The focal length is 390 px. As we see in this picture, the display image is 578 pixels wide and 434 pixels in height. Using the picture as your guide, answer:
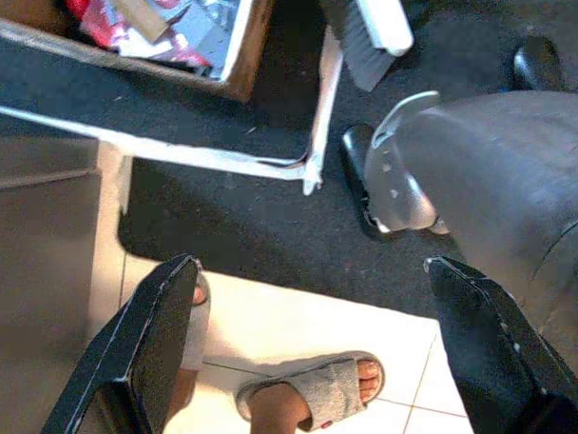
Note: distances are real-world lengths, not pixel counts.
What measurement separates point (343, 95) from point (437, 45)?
0.163m

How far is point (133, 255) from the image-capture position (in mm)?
686

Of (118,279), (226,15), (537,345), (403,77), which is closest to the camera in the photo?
(537,345)

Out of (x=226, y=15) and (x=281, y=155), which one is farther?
(x=281, y=155)

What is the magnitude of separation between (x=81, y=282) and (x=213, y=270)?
223 millimetres

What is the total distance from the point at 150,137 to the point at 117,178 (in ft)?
0.310

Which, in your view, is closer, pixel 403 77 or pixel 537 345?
pixel 537 345

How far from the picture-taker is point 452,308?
9.8 centimetres

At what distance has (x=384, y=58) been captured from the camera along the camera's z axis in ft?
1.963

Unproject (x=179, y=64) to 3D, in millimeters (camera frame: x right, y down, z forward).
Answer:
(-152, -211, 533)

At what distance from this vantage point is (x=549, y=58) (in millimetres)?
591

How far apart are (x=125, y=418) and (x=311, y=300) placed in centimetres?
62.8

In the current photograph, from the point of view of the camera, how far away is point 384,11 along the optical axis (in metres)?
0.521

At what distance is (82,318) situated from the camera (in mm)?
689

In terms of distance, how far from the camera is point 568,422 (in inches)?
2.56

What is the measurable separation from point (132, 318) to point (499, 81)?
68.4 cm

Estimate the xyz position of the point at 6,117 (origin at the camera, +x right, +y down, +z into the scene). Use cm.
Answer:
(-47.3, -16.6, 64.1)

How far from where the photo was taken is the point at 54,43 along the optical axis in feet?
1.429

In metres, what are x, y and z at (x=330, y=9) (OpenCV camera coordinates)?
(0.062, -0.315, 0.583)

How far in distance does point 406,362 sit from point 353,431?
17.4cm

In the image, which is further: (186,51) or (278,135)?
(278,135)

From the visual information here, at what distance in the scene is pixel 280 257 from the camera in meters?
0.669

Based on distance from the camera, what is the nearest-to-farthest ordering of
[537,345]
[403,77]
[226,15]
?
[537,345] < [226,15] < [403,77]
